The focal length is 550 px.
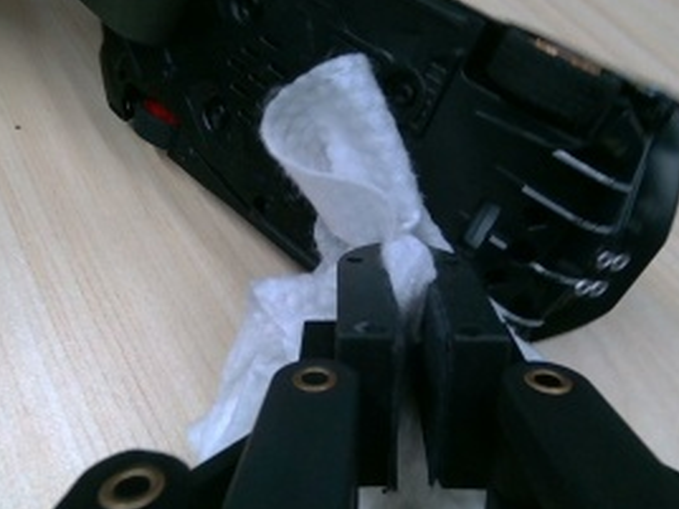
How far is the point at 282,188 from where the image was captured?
13.0 centimetres

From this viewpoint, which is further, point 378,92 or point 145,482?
point 378,92

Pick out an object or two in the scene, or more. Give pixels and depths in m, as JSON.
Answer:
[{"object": "crumpled white wipe", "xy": [345, 138], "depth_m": 0.098}]

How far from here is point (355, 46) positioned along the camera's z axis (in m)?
0.099

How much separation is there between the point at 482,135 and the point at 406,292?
0.041 m

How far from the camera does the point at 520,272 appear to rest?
0.100 metres

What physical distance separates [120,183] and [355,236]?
89mm

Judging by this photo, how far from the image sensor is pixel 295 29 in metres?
0.106

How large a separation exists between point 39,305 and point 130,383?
0.033 m

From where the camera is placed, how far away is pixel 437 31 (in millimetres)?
91

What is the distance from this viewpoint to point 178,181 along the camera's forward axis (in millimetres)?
161

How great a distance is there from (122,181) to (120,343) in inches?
2.02

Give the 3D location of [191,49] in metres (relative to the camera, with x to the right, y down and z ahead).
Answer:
(-0.037, -0.051, 0.137)

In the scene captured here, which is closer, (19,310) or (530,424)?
(530,424)

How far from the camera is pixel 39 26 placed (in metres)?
0.194

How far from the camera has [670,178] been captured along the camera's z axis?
0.323 feet

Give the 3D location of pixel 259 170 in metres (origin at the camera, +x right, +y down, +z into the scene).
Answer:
(-0.019, -0.020, 0.133)

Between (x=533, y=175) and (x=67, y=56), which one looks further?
(x=67, y=56)
